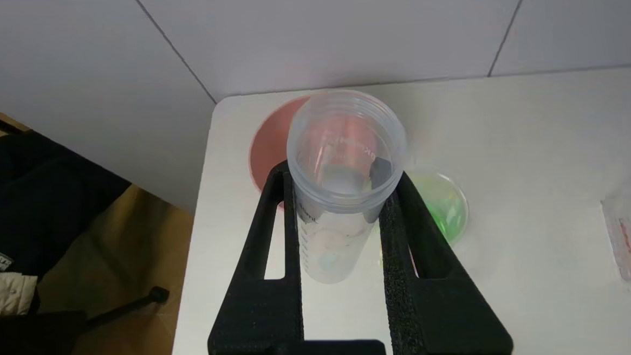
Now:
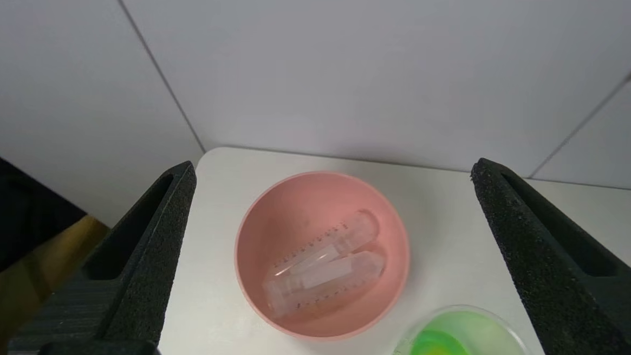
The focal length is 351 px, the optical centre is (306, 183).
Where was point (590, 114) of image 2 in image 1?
[517, 9]
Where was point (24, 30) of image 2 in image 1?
[62, 25]
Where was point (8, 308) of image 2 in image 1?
[84, 276]
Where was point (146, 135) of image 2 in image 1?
[167, 97]
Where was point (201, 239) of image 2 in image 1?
[226, 171]
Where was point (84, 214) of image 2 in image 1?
[128, 183]
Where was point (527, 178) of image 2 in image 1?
[488, 77]
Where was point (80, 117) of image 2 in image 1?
[113, 91]
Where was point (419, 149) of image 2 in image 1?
[389, 67]
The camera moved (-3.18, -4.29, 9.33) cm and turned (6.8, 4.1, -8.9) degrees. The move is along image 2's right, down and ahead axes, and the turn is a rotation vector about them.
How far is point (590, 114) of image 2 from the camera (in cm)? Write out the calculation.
Same point in image 1: (517, 9)
Lens distortion: small
Without the rotation = (517, 9) rotated by (-6.8, -4.1, 8.9) degrees = (495, 93)
Shift in x = 495 − 590 = -95 px
Pixels from centre = 495 − 306 = 189 px
Depth = (focal length × move right − pixels from centre × move ahead) ÷ shift = (351 × (-3.18) − 189 × 9.33) ÷ (-95) = (-1116.18 − 1763.37) ÷ (-95) = -2879.55 ÷ (-95) = 30.3 cm
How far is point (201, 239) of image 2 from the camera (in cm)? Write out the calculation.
Same point in image 1: (226, 171)
Lens distortion: small
Without the rotation = (226, 171) rotated by (-6.8, -4.1, 8.9) degrees = (199, 198)
Shift in y = 198 − 239 = -41 px
Pixels from centre = 198 − 183 = 15 px
Depth = (focal length × move down − pixels from centre × move ahead) ÷ shift = (351 × (-4.29) − 15 × 9.33) ÷ (-41) = (-1505.79 − 139.95) ÷ (-41) = -1645.74 ÷ (-41) = 40.1 cm
